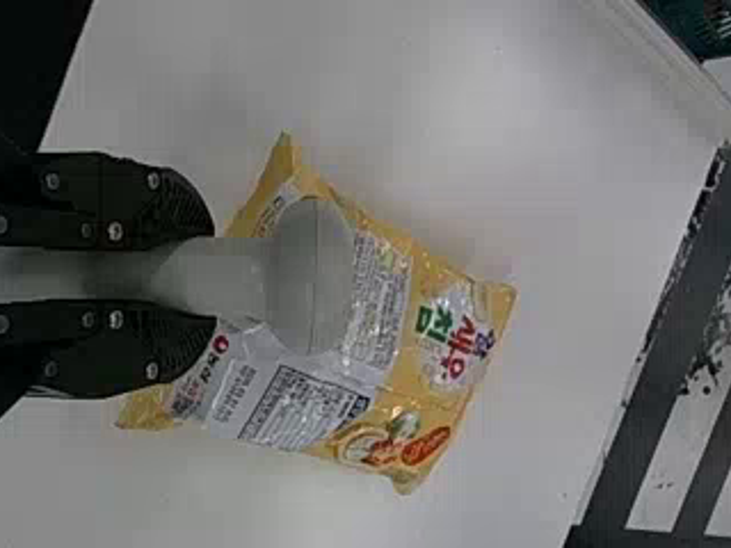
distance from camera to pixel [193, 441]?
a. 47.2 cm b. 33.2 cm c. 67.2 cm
b. 33.2 cm
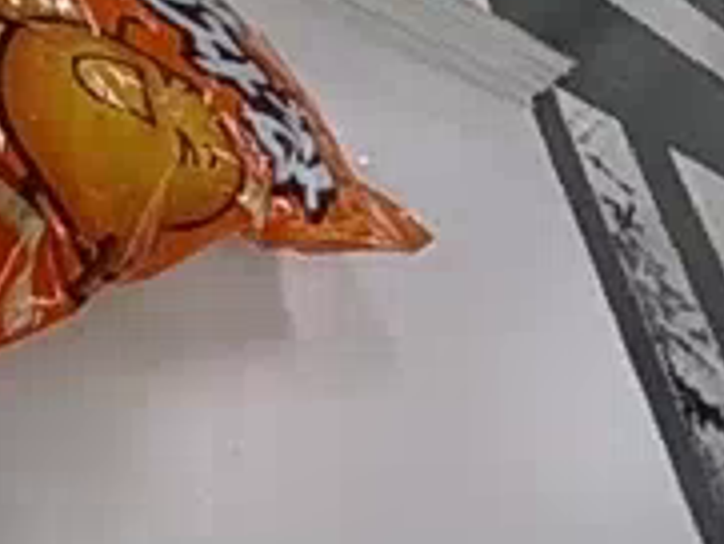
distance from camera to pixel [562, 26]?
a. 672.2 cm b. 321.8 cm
b. 321.8 cm
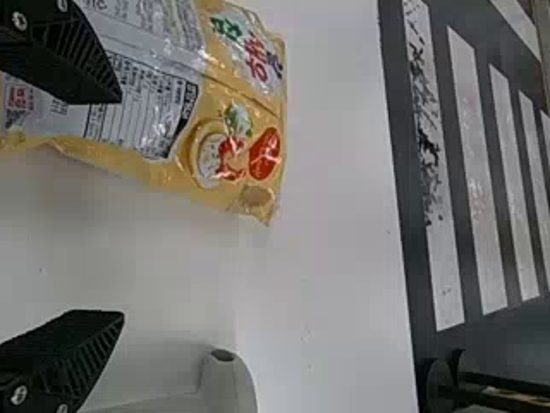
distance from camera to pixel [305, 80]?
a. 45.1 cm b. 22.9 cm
a. 45.1 cm
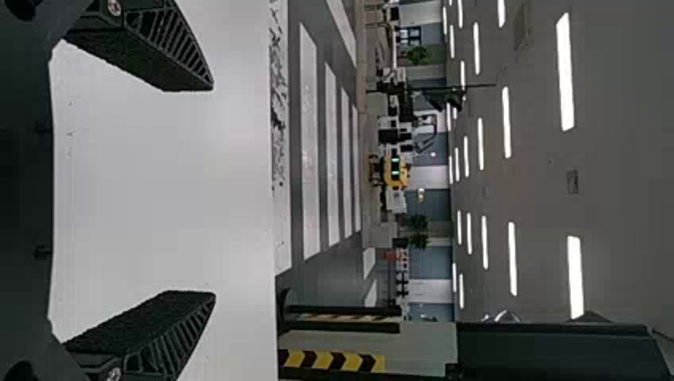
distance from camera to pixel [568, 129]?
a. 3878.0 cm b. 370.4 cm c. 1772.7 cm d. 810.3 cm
b. 370.4 cm
